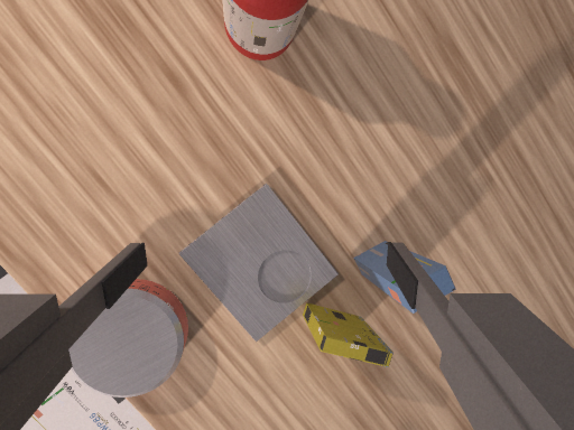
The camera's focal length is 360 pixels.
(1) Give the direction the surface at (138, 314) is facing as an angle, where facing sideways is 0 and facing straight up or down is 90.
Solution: Around 90°.
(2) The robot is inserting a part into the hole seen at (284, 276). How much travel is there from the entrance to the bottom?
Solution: Around 4 mm.
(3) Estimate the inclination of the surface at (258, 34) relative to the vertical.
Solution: Around 0°.
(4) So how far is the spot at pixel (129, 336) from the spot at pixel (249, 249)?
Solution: Around 110 mm.
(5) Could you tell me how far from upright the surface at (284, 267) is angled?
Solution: Around 90°.
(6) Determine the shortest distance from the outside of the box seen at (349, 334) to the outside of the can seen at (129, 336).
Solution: Around 98 mm.
